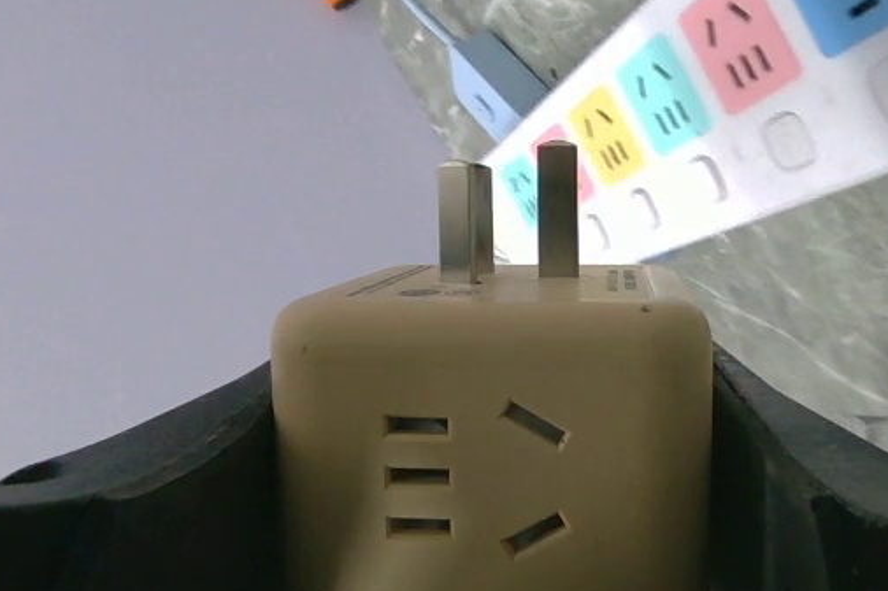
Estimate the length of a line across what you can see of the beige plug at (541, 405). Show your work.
True size ≈ 5.5 cm
Edge pixels: (274, 405), (709, 405)
Apparent size = 709 - 274 = 435 px
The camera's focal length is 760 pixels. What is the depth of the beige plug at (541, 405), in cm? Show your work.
Distance = focal length * true size / apparent size = 760 * 5.5 / 435 = 9.6 cm
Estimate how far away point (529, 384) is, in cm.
9.2
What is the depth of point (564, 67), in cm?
39.2
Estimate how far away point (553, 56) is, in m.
0.40
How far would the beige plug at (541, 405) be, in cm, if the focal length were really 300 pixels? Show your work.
Distance = focal length * true size / apparent size = 300 * 5.5 / 435 = 3.8 cm
